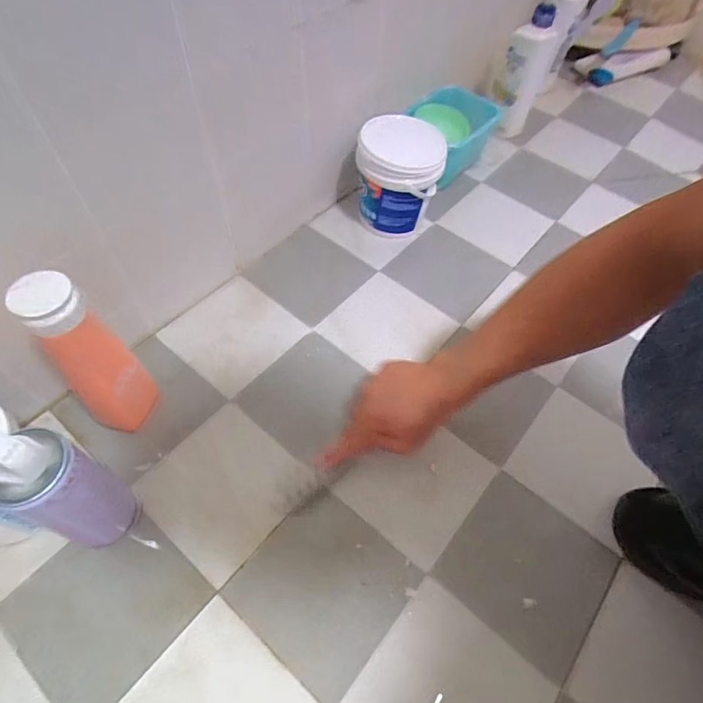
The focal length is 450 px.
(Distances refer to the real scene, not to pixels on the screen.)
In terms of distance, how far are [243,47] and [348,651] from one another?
778mm

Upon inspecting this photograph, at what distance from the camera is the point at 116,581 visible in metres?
0.435

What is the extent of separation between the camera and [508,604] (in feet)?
1.460

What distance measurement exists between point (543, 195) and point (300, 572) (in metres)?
0.760

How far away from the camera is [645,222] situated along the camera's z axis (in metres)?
0.353

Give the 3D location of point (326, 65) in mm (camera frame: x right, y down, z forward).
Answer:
(-39, -450, 721)

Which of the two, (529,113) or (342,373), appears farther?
(529,113)

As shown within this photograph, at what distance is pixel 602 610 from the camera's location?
0.445m

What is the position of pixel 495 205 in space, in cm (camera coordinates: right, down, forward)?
(25.6, -25.8, 80.9)

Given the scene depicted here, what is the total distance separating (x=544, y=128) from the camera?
37.53 inches

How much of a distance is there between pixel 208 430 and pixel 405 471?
0.236 metres

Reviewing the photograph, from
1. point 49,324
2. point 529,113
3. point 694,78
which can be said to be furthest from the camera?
point 694,78

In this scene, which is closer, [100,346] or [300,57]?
[100,346]

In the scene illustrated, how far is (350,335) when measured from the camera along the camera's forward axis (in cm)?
62.1

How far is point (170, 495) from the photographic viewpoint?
0.487 metres

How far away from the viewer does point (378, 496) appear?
1.618ft

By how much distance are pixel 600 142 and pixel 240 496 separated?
0.983 meters

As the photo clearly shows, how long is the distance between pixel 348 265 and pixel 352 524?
0.406 m

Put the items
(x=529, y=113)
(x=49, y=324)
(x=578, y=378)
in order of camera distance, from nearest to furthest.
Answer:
1. (x=49, y=324)
2. (x=578, y=378)
3. (x=529, y=113)

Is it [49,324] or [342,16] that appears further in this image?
[342,16]

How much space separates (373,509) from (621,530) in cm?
26.1

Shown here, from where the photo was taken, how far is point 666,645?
431mm

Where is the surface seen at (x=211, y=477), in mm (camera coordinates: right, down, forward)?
(-158, 142, 497)
